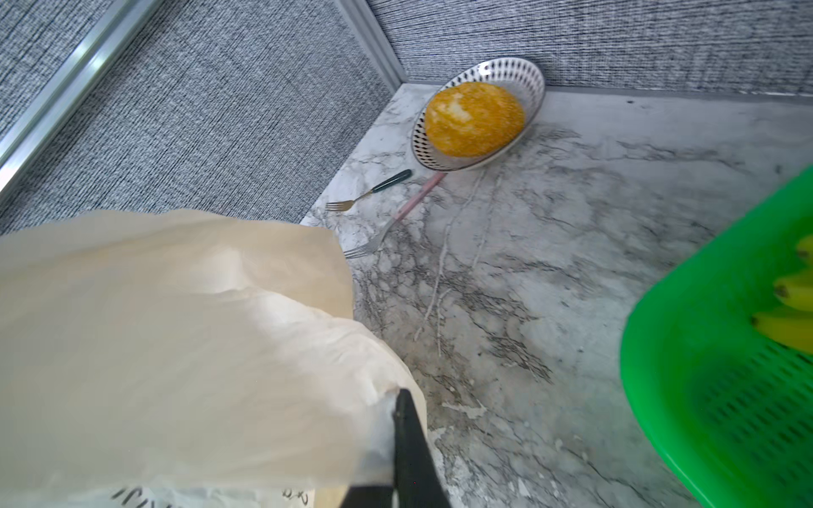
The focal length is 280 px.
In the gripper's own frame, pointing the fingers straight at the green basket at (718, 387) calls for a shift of 23.5 centimeters to the right and 9.1 centimeters down.
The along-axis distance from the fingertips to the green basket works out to 8.3 centimeters.
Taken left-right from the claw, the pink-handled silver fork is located 5.8 centimeters to the left.
